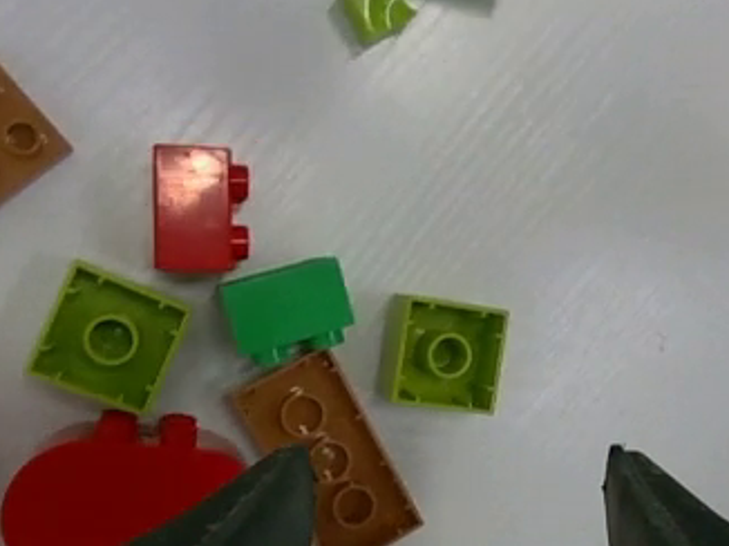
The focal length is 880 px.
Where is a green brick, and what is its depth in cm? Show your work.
Position in the image: (112, 334)
Edge pixels: (52, 315), (167, 364)
Apparent span = sqrt((167 - 52)**2 + (364 - 315)**2) = 125 px
True span ~ 3.1 cm
Distance = focal length * true span / apparent span = 880 * 3.1 / 125 = 21.8 cm
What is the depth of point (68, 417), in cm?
24.4
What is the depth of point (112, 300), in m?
0.229
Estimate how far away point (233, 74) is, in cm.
25.0
